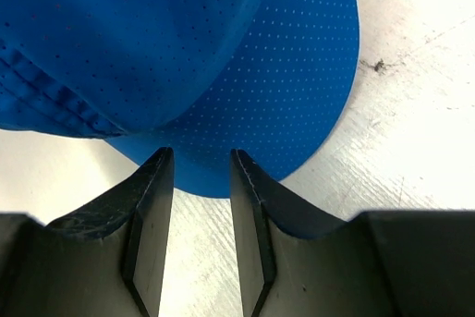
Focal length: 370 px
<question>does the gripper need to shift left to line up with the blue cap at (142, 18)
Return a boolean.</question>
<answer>True</answer>
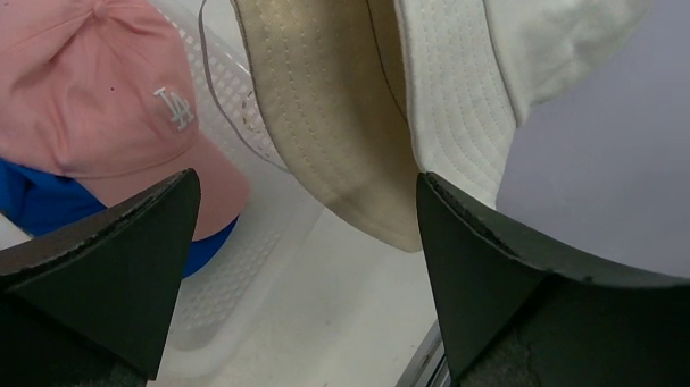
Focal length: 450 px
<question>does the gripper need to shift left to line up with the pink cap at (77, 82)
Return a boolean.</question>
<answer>True</answer>
